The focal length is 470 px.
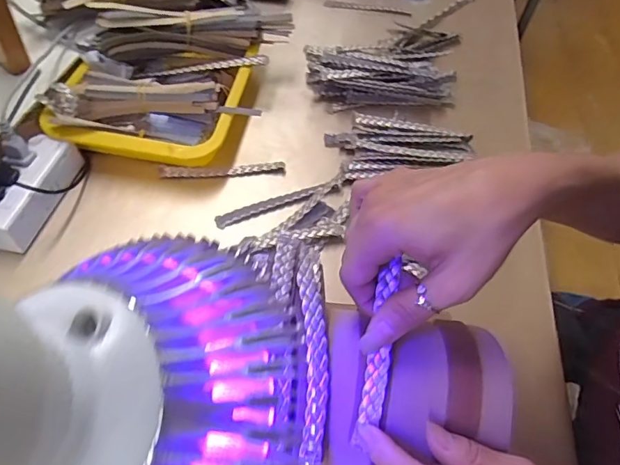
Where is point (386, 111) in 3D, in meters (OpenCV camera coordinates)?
(0.093, -0.147, 0.566)

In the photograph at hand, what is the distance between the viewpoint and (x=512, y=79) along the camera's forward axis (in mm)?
715

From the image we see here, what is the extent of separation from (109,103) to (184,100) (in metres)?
0.08

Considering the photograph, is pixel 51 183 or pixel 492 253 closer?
pixel 492 253

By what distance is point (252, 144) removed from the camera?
51.6cm

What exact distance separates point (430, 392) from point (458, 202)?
110mm

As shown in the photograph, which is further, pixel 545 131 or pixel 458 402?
pixel 545 131

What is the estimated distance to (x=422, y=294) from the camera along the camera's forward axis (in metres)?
0.26

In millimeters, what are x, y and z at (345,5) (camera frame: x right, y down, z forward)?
(55, -353, 710)

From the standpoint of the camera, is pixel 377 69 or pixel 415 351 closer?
pixel 415 351

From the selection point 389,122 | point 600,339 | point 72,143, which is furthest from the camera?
point 389,122

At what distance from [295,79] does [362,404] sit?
1.426 feet

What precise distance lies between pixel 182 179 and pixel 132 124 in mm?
89

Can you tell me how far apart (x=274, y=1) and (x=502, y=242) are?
0.60m

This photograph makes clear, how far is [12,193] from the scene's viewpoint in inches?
16.65

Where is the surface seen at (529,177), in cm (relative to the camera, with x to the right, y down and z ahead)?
(11.6, -3.0, 25.3)

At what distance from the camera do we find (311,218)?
0.46 metres

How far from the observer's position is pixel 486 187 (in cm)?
25.1

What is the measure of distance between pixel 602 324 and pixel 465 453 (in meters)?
0.26

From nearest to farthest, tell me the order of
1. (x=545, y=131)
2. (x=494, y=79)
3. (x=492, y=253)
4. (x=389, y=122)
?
(x=492, y=253)
(x=389, y=122)
(x=494, y=79)
(x=545, y=131)

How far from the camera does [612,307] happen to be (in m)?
0.47

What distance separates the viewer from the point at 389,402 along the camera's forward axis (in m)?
0.28

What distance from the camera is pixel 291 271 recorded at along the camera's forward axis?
29.1 cm
